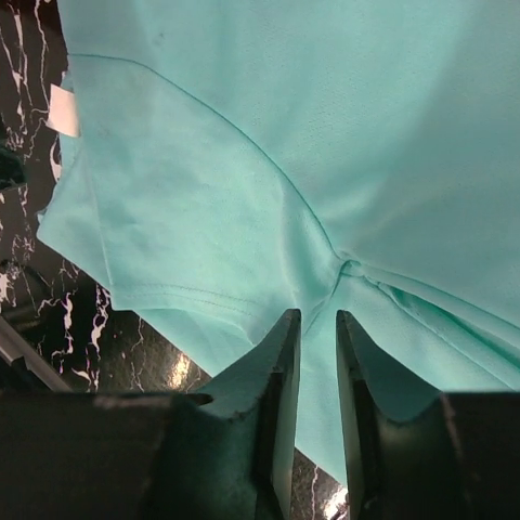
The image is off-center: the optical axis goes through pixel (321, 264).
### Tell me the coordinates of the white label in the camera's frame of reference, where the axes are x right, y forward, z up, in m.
(-0.147, 0.239, 0.083)

